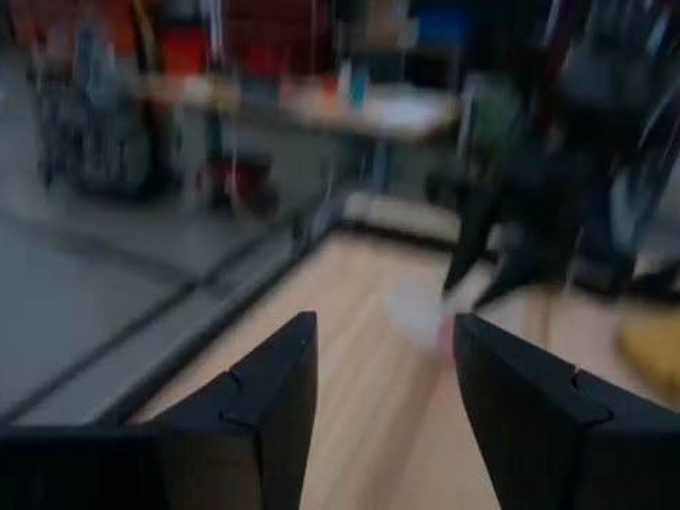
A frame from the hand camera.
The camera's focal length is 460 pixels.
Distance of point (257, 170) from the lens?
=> around 299 centimeters
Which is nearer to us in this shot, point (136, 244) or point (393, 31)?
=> point (136, 244)
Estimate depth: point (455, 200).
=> around 42 centimeters
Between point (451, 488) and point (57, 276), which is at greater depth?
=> point (57, 276)
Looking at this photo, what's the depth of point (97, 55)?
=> around 277 centimeters
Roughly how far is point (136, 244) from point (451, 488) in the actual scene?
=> around 260 centimeters
